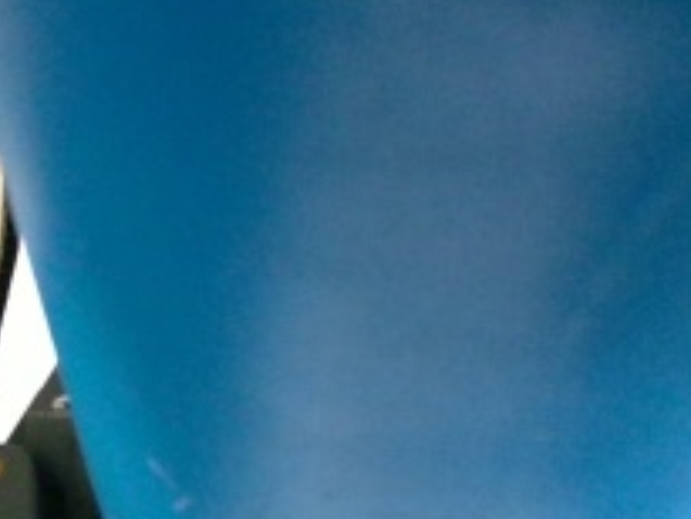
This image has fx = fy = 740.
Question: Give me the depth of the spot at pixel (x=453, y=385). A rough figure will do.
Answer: 51 mm.

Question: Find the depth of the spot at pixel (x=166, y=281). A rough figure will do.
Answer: 47 mm.

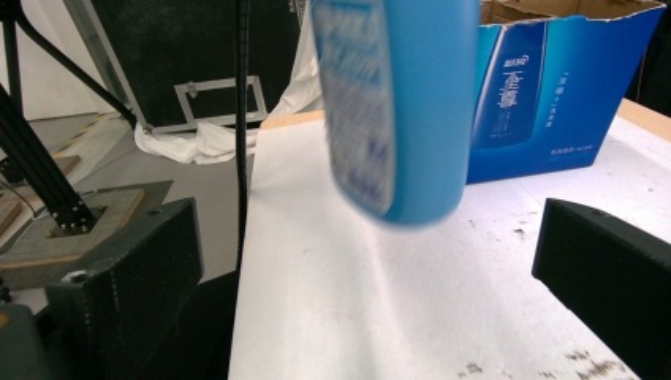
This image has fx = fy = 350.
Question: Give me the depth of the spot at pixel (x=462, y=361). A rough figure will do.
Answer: 228 mm.

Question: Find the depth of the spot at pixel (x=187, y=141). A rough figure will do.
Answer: 1851 mm.

